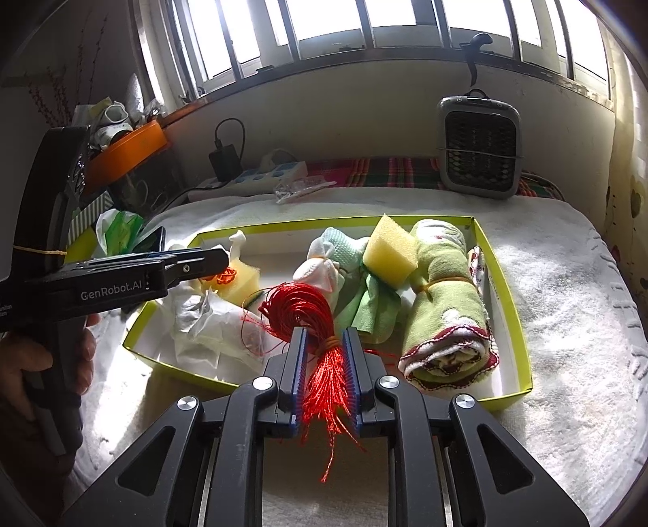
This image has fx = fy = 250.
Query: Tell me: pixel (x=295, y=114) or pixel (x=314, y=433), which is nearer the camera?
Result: pixel (x=314, y=433)
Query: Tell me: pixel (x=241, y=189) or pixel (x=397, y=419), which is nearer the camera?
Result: pixel (x=397, y=419)
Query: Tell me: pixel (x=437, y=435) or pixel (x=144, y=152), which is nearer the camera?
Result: pixel (x=437, y=435)
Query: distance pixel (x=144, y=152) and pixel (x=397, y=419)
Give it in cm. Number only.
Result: 63.6
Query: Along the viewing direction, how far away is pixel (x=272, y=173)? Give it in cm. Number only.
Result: 40.6
